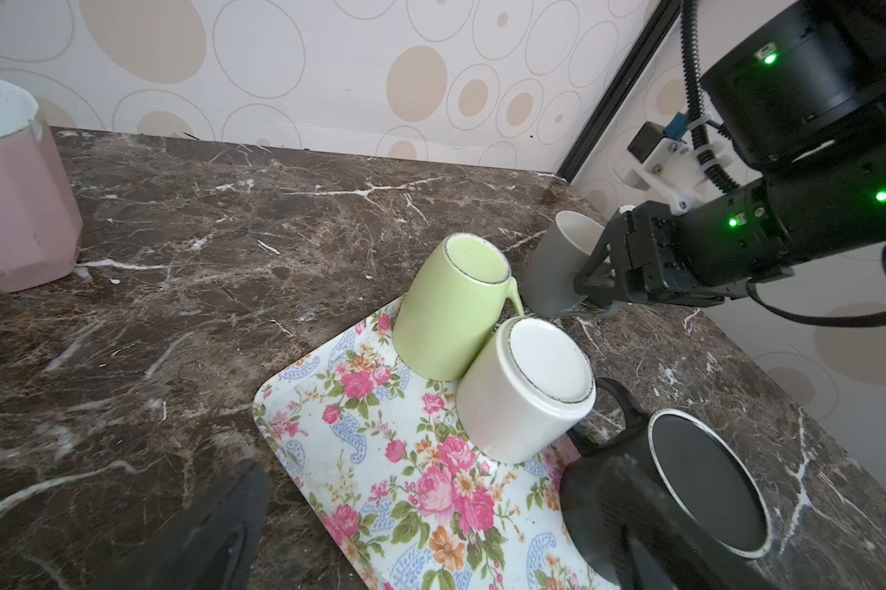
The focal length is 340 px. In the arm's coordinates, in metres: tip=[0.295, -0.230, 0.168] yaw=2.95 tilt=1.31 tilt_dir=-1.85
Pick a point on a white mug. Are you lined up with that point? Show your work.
White mug: pixel (524, 394)
Going straight down, the gripper lands at: (339, 586)
Error right in the picture ~ 0.093 m
Error up in the picture ~ 0.085 m
Picture right, in the arm's axes = (cos(yaw), sin(yaw)) = (cos(2.95), sin(2.95)) = (-0.982, 0.190)
Picture up, in the arm's axes = (-sin(yaw), cos(yaw)) = (-0.190, -0.982)
Move = error right * picture right + error up * picture up = 0.093 * (-0.982, 0.190) + 0.085 * (-0.190, -0.982) = (-0.107, -0.066) m
Goal = tip + move = (0.295, -0.230) + (-0.107, -0.066) = (0.188, -0.296) m
Length of the move = sqrt((-0.107)**2 + (-0.066)**2) = 0.126 m
Lined up (within 0.02 m)? 0.126 >= 0.02, so no
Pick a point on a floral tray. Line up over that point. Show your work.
Floral tray: pixel (437, 517)
Going straight down, the gripper lands at: (339, 586)
Error right in the picture ~ 0.059 m
Error up in the picture ~ 0.037 m
Picture right, in the arm's axes = (cos(yaw), sin(yaw)) = (cos(2.95), sin(2.95)) = (-0.982, 0.190)
Picture up, in the arm's axes = (-sin(yaw), cos(yaw)) = (-0.190, -0.982)
Move = error right * picture right + error up * picture up = 0.059 * (-0.982, 0.190) + 0.037 * (-0.190, -0.982) = (-0.065, -0.025) m
Goal = tip + move = (0.295, -0.230) + (-0.065, -0.025) = (0.230, -0.255) m
Length of the move = sqrt((-0.065)**2 + (-0.025)**2) = 0.070 m
Lined up to begin with (within 0.02 m)? 0.070 >= 0.02, so no
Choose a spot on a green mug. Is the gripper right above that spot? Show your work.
Green mug: pixel (464, 284)
Going straight down, the gripper lands at: (339, 586)
Error right in the picture ~ 0.045 m
Error up in the picture ~ 0.145 m
Picture right, in the arm's axes = (cos(yaw), sin(yaw)) = (cos(2.95), sin(2.95)) = (-0.982, 0.190)
Picture up, in the arm's axes = (-sin(yaw), cos(yaw)) = (-0.190, -0.982)
Move = error right * picture right + error up * picture up = 0.045 * (-0.982, 0.190) + 0.145 * (-0.190, -0.982) = (-0.072, -0.134) m
Goal = tip + move = (0.295, -0.230) + (-0.072, -0.134) = (0.223, -0.364) m
Length of the move = sqrt((-0.072)**2 + (-0.134)**2) = 0.152 m
Lined up (within 0.02 m)? 0.152 >= 0.02, so no
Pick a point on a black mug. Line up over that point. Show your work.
Black mug: pixel (680, 454)
Going straight down, the gripper lands at: (339, 586)
Error right in the picture ~ 0.189 m
Error up in the picture ~ 0.055 m
Picture right, in the arm's axes = (cos(yaw), sin(yaw)) = (cos(2.95), sin(2.95)) = (-0.982, 0.190)
Picture up, in the arm's axes = (-sin(yaw), cos(yaw)) = (-0.190, -0.982)
Move = error right * picture right + error up * picture up = 0.189 * (-0.982, 0.190) + 0.055 * (-0.190, -0.982) = (-0.196, -0.018) m
Goal = tip + move = (0.295, -0.230) + (-0.196, -0.018) = (0.099, -0.248) m
Length of the move = sqrt((-0.196)**2 + (-0.018)**2) = 0.197 m
Lined up to begin with (within 0.02 m)? 0.197 >= 0.02, so no
